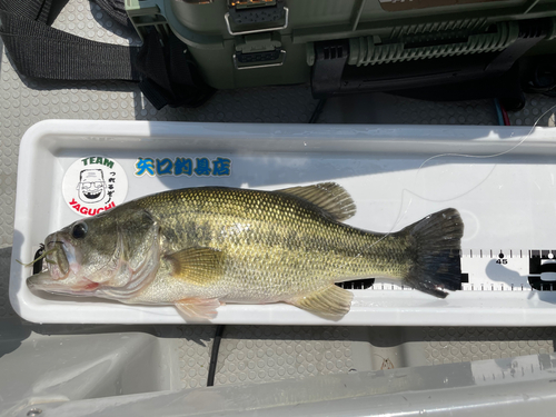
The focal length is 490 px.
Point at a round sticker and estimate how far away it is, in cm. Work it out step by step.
Position in the image: (95, 185)
Opposite edges: (62, 192), (127, 177)
Span in the image = sqrt((127 - 62)**2 + (192 - 177)**2) = 67 px
Real span ~ 6.4 cm
Distance = focal length * real span / span in the image = 490 * 6.4 / 67 = 46.8 cm
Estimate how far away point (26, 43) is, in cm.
49.8
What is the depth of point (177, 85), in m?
0.466
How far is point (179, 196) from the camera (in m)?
0.416
